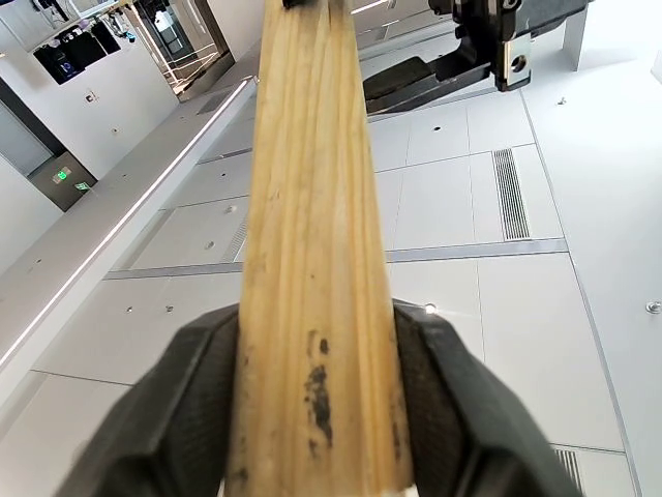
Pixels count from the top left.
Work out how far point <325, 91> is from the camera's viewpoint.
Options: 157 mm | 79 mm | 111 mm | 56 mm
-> 111 mm
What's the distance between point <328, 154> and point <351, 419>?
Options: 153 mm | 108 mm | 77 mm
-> 77 mm
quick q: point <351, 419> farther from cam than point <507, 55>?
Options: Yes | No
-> No
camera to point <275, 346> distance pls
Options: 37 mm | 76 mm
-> 76 mm
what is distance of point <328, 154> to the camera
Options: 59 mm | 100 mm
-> 100 mm
